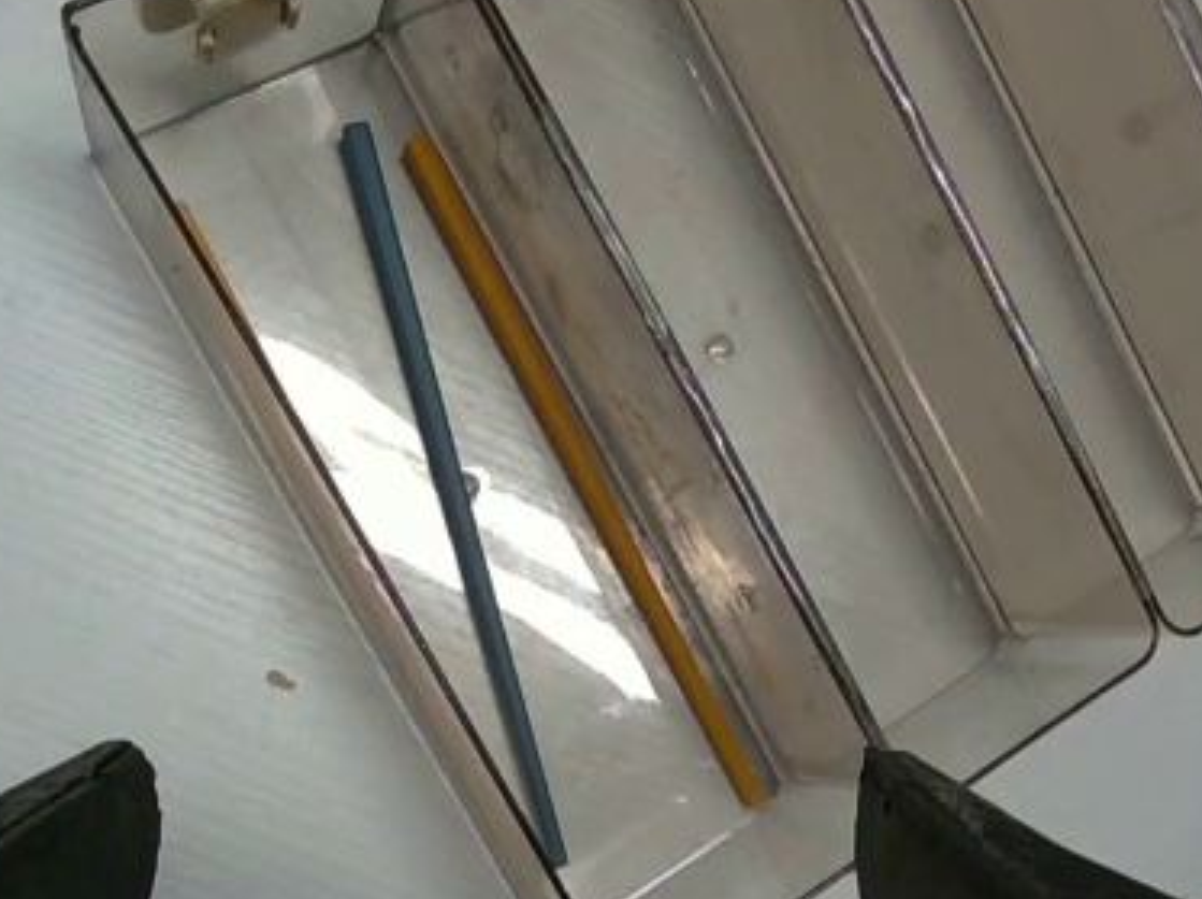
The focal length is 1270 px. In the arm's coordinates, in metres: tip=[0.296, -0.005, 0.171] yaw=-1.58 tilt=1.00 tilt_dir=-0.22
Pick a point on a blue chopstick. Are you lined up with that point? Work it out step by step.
Blue chopstick: pixel (359, 146)
Going straight down, the gripper lands at: (321, 754)
Gap right in the image ~ 0.005 m
Gap up in the image ~ 0.147 m
Image right, in the arm's axes = (cos(yaw), sin(yaw)) = (cos(-1.58), sin(-1.58)) = (-0.009, -1.000)
Image up, in the arm's axes = (-sin(yaw), cos(yaw)) = (1.000, -0.009)
Move = gap right * image right + gap up * image up = 0.005 * (-0.009, -1.000) + 0.147 * (1.000, -0.009) = (0.147, -0.006) m
Target = tip + move = (0.296, -0.005) + (0.147, -0.006) = (0.443, -0.011) m
Length of the move = sqrt(0.147**2 + (-0.006)**2) = 0.147 m
Lined up (within 0.02 m)? 0.147 >= 0.02, so no
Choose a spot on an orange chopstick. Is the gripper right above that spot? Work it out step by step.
Orange chopstick: pixel (510, 323)
Going straight down, the gripper lands at: (321, 754)
Gap right in the image ~ 0.043 m
Gap up in the image ~ 0.107 m
Image right, in the arm's axes = (cos(yaw), sin(yaw)) = (cos(-1.58), sin(-1.58)) = (-0.009, -1.000)
Image up, in the arm's axes = (-sin(yaw), cos(yaw)) = (1.000, -0.009)
Move = gap right * image right + gap up * image up = 0.043 * (-0.009, -1.000) + 0.107 * (1.000, -0.009) = (0.107, -0.044) m
Target = tip + move = (0.296, -0.005) + (0.107, -0.044) = (0.403, -0.049) m
Length of the move = sqrt(0.107**2 + (-0.044)**2) = 0.116 m
Lined up (within 0.02 m)? 0.116 >= 0.02, so no
